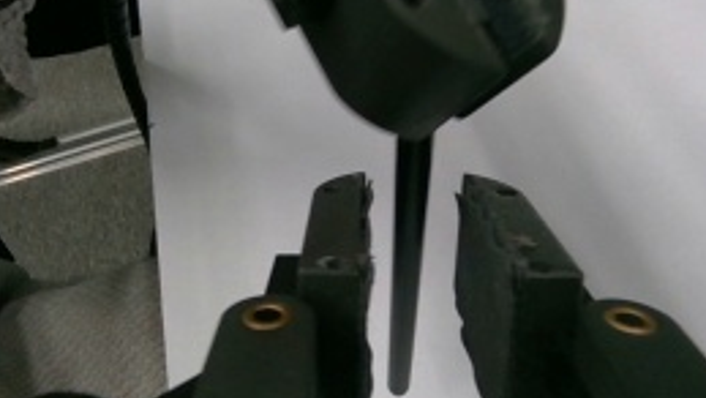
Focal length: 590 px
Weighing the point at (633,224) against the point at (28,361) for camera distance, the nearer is the point at (633,224).
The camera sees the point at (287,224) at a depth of 23.7 cm.
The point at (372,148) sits 25.1 cm from the camera.
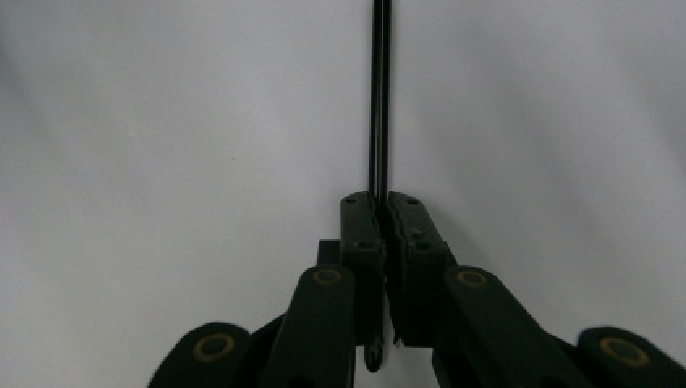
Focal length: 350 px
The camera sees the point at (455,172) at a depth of 10.8 cm.
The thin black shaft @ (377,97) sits 10.9 cm from the camera.
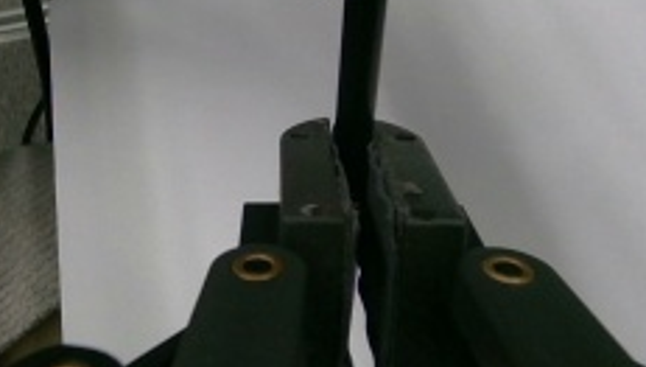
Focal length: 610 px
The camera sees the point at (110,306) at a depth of 19.8 cm.
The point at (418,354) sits 8.0 cm from the camera.
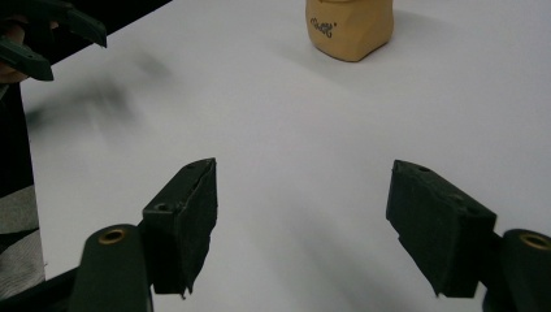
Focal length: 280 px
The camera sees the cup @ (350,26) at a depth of 24.0 cm.
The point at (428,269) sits 7.8 cm from the camera.
